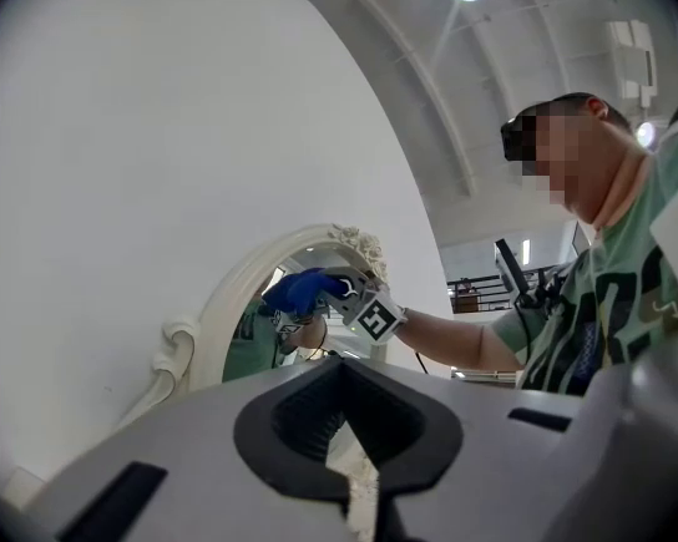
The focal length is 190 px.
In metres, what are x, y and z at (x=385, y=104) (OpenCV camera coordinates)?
(1.114, -4.006, 3.522)

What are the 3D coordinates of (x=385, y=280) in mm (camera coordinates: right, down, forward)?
(153, 33, 606)

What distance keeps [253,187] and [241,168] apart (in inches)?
1.91

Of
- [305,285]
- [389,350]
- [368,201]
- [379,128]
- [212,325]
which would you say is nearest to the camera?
[212,325]

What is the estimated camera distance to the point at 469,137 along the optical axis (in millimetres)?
3452

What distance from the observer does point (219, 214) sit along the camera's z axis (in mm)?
300

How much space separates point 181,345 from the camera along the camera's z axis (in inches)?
8.27

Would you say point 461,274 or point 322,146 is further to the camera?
point 461,274

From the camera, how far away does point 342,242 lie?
0.490m

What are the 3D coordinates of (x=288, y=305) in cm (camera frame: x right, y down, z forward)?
(-9.7, 6.8, 35.4)

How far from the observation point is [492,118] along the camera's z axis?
287.9 cm

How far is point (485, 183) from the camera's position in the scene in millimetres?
4076

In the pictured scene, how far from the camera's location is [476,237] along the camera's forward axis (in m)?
4.899

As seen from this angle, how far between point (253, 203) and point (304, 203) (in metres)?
0.139

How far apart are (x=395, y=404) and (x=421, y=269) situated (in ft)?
3.726

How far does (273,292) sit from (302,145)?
0.426m

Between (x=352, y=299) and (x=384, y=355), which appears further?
(x=384, y=355)

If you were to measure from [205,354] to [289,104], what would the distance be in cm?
68.9

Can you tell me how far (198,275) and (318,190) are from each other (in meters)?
0.376

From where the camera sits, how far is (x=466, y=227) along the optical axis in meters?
4.979

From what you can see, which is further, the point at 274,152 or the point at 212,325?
the point at 274,152

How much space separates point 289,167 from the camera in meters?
0.433

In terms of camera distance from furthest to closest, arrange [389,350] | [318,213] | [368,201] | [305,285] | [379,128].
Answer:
1. [379,128]
2. [368,201]
3. [389,350]
4. [318,213]
5. [305,285]
